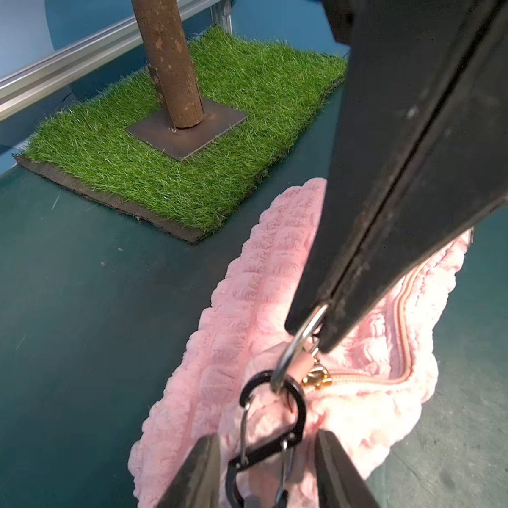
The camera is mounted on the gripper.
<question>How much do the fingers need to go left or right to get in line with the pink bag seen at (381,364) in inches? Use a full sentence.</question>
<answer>The sideways correction needed to align the end effector with the pink bag seen at (381,364) is 1.9 inches right.</answer>
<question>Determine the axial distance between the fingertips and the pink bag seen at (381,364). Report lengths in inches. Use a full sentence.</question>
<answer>The axial distance from the jaws to the pink bag seen at (381,364) is 1.2 inches.</answer>
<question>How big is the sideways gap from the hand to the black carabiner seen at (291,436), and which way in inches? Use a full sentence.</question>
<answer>In the left-right direction, the black carabiner seen at (291,436) is displaced from the claw by 0.3 inches right.</answer>
